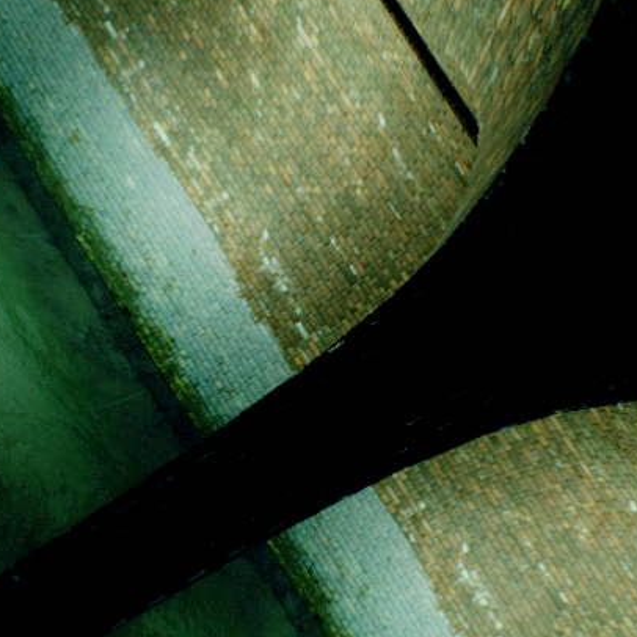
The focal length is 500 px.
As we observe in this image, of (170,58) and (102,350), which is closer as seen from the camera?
(102,350)

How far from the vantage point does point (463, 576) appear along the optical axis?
653 cm

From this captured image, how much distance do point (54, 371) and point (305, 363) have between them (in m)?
3.09

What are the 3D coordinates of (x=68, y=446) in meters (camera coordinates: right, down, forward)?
(-2.61, 1.35, 5.05)

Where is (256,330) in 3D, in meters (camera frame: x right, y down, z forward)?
(-0.87, 0.19, 6.93)

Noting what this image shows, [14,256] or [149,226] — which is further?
[149,226]

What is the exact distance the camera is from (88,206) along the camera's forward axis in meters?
7.17

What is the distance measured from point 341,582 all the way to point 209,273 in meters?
4.63

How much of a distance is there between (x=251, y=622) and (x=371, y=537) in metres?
1.88

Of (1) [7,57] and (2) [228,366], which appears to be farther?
(1) [7,57]

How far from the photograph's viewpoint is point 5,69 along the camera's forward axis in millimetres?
7380

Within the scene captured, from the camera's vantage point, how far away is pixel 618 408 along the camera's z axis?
15.0 feet

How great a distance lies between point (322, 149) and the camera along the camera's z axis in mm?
6555

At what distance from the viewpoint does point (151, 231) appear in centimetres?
711

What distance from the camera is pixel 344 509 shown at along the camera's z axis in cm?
668

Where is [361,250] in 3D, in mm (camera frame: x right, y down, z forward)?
(546, -846, 6609)

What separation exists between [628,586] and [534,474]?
5.35 feet

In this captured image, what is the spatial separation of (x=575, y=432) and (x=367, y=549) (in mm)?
3073

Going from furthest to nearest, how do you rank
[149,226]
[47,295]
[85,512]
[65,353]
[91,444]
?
[149,226]
[47,295]
[65,353]
[91,444]
[85,512]

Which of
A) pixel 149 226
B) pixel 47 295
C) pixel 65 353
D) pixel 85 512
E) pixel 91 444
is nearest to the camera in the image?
pixel 85 512

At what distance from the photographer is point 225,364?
22.7 ft

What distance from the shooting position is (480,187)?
6.94 feet

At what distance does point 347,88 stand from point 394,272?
217cm
